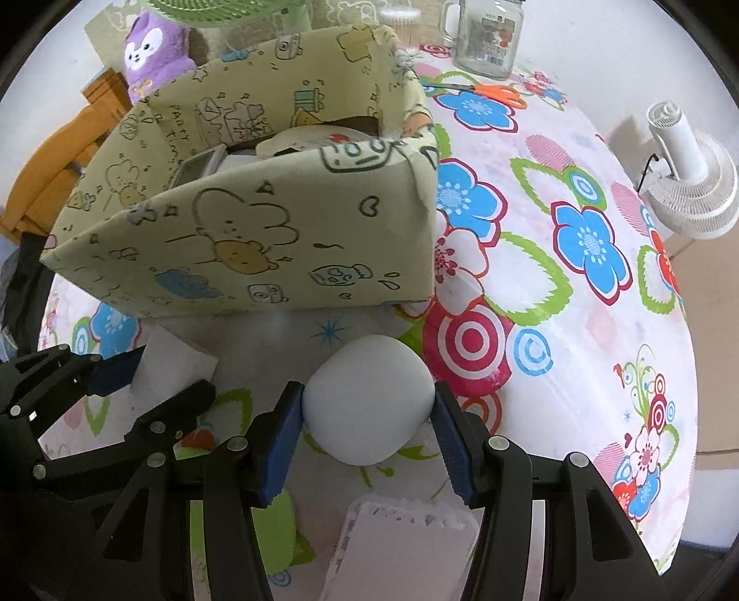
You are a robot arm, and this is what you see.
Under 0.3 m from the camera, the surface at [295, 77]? Yep.
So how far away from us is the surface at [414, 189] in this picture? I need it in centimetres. Approx. 6.7 cm.
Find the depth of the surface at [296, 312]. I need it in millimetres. Approx. 155 mm.
